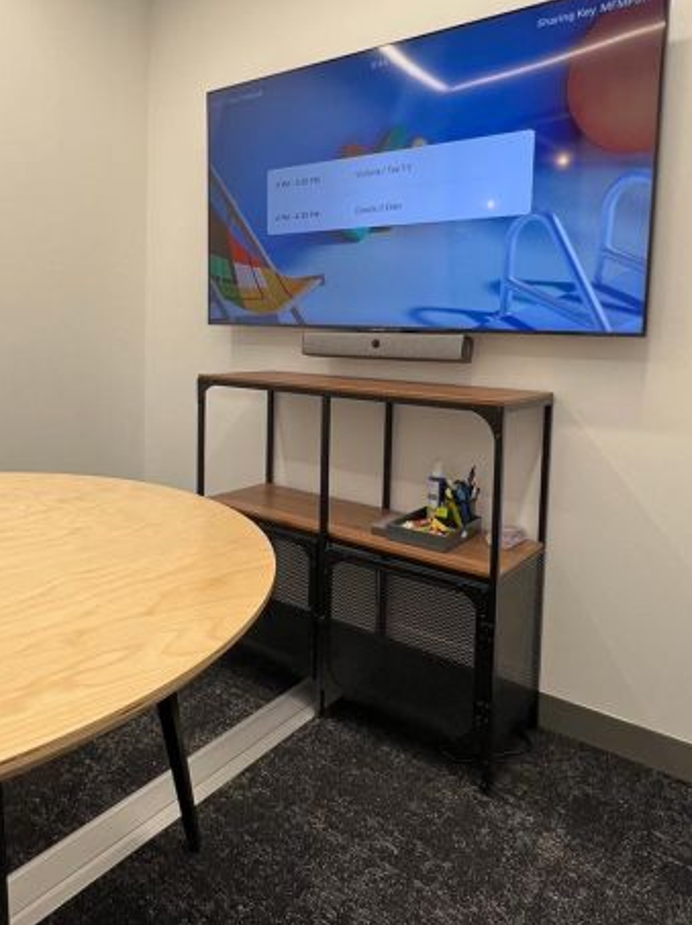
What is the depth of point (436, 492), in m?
2.020
